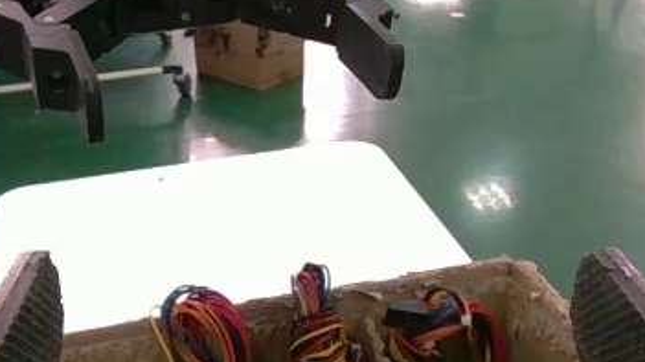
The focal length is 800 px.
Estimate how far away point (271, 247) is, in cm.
100.1
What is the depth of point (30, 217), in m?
1.090
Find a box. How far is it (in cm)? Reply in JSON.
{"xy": [247, 56], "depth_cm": 334.6}
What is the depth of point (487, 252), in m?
2.338
